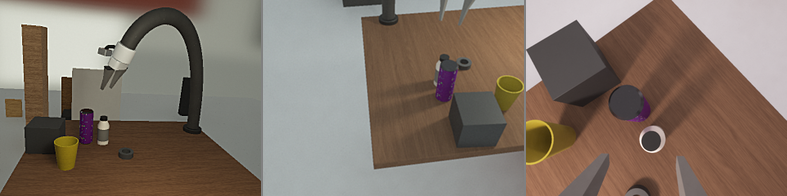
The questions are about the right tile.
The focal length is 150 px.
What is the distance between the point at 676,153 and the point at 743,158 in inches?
5.60

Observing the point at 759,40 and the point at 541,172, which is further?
the point at 759,40

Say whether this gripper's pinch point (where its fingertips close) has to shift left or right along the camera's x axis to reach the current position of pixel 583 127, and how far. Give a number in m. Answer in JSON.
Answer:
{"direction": "left", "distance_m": 0.159}

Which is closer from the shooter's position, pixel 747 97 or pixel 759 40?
pixel 747 97

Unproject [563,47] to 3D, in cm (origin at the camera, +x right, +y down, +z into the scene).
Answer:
(-16.9, -9.3, 27.4)

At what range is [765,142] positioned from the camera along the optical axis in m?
0.326

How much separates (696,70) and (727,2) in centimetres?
142.0

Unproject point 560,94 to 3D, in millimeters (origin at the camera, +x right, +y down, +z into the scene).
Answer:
(-166, -7, 258)

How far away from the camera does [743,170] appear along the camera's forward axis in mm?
318

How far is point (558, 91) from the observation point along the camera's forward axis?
25.9 cm

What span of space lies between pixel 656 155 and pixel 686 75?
0.640ft

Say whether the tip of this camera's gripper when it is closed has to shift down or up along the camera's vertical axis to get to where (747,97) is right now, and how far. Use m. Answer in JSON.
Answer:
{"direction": "up", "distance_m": 0.048}

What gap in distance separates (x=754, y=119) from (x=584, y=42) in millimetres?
386

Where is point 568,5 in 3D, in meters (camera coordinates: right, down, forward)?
(-0.849, -0.892, 1.443)

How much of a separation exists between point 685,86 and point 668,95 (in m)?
0.046

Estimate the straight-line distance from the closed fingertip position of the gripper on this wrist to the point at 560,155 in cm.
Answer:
31.3

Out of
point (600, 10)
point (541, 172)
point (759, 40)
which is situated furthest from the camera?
point (600, 10)

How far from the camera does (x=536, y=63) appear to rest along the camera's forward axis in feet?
0.885

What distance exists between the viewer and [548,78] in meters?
0.264

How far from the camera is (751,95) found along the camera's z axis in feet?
1.132

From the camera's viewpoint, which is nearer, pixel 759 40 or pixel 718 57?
pixel 718 57

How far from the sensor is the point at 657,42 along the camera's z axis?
0.377 metres

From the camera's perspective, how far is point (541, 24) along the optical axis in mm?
1418

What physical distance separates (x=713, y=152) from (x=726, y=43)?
1.255 metres

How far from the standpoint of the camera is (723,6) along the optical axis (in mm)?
1378

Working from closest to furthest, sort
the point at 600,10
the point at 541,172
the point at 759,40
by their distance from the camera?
the point at 541,172 → the point at 759,40 → the point at 600,10

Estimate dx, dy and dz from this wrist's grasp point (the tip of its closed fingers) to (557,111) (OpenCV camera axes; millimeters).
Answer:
(-225, -16, 240)
